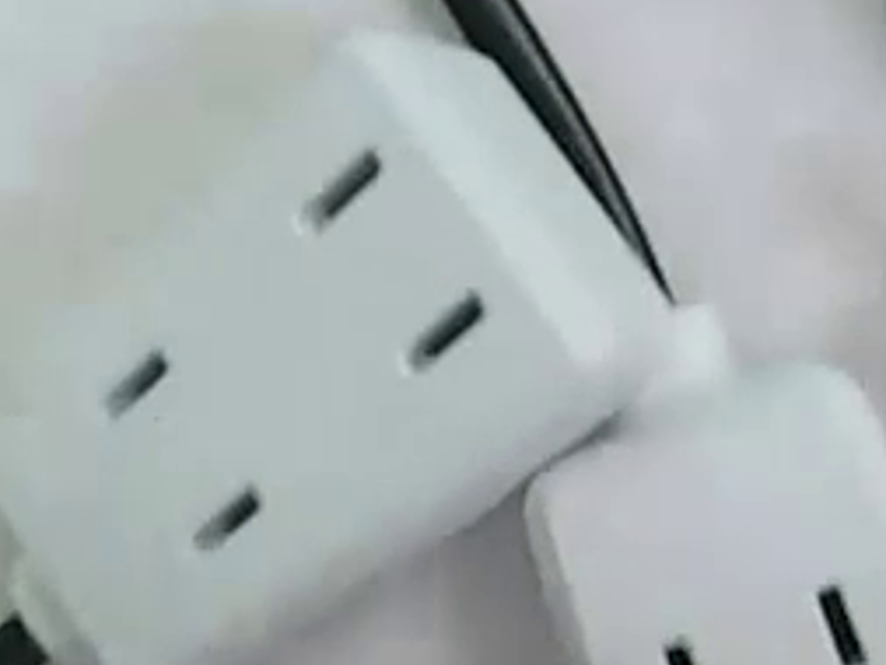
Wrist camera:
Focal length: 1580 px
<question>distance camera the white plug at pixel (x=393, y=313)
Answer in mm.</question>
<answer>111 mm</answer>
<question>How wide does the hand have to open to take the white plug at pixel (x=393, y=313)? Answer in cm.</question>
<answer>2.9 cm</answer>
